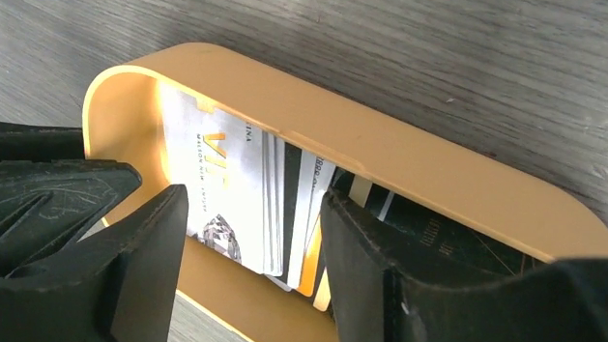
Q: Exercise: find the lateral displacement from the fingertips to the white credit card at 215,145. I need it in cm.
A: 1.5 left
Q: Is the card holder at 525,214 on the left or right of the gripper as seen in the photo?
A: right
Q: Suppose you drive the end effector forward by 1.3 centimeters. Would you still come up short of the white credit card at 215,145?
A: yes
